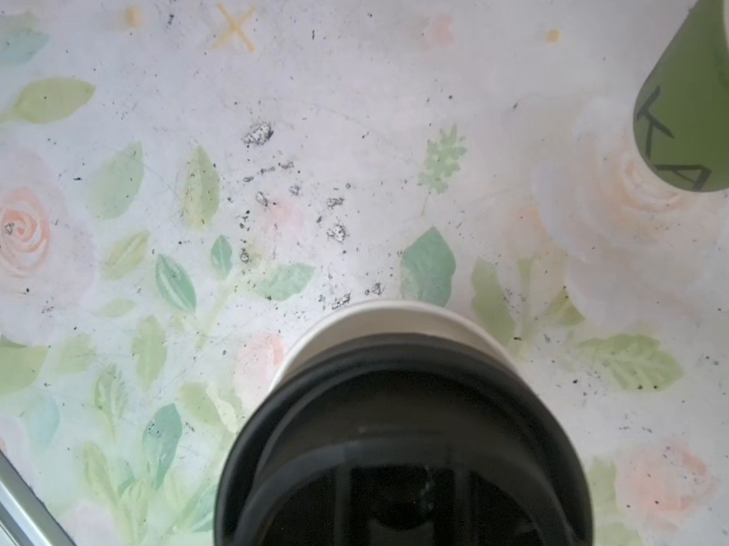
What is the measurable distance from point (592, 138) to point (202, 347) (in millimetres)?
244

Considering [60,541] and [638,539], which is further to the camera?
[60,541]

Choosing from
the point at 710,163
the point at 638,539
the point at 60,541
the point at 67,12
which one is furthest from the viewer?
the point at 67,12

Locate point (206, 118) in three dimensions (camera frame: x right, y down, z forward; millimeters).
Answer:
(-90, -82, 263)

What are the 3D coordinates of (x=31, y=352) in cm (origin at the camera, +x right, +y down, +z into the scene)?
(-20.2, 4.8, 27.4)

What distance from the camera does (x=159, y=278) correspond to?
26.1 cm

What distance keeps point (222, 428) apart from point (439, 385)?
19.8 centimetres

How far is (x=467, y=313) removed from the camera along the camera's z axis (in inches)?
8.83

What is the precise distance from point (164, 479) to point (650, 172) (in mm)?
317

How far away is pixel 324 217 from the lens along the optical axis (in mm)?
245

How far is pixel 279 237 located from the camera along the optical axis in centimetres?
24.9

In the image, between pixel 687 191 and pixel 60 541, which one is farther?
pixel 60 541

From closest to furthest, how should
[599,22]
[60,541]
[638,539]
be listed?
[638,539] → [599,22] → [60,541]

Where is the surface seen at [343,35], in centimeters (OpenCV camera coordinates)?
(-1.0, -12.3, 25.1)

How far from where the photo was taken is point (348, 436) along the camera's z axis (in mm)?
74

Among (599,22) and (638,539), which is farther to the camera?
(599,22)

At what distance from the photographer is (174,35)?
0.271 meters

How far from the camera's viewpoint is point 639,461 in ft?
0.658

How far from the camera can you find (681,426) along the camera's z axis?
19.8 cm

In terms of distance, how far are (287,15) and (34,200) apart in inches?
7.29

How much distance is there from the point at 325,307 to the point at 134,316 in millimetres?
117

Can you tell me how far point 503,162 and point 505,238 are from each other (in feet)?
0.127

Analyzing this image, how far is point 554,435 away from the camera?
87 mm
